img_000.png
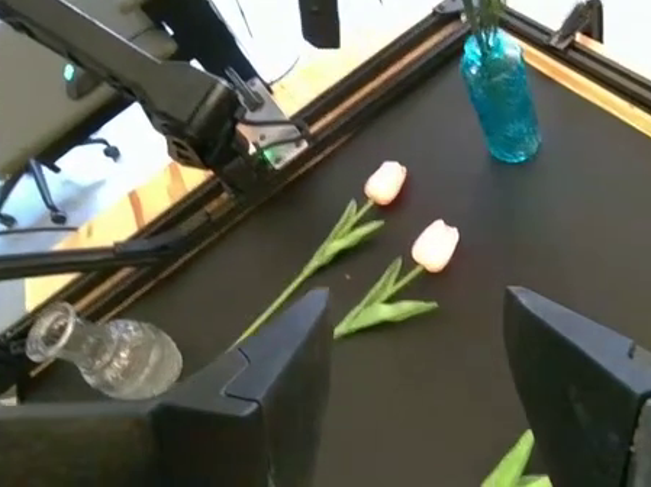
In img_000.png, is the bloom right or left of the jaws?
right
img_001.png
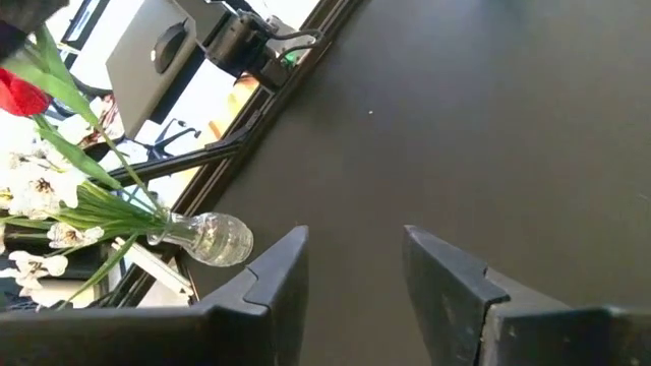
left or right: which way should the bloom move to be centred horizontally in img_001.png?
right
